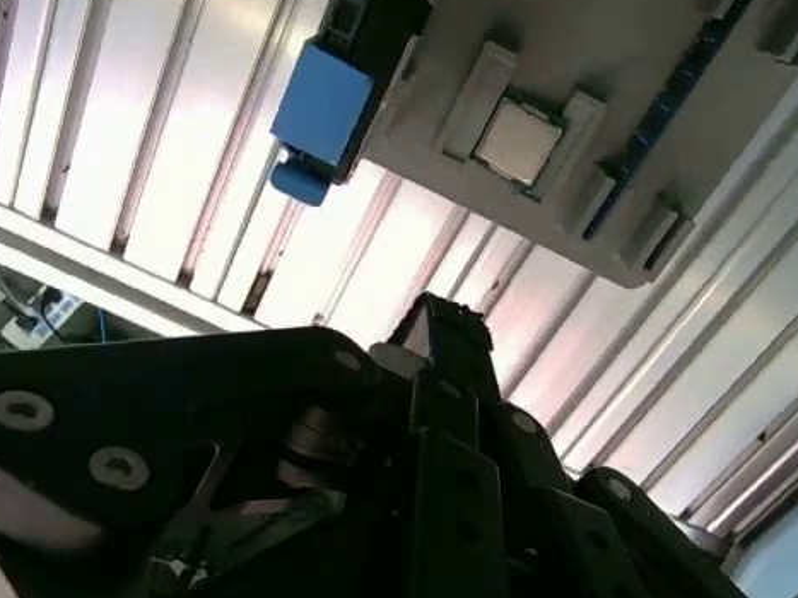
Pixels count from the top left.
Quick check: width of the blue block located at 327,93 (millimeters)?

about 20 mm

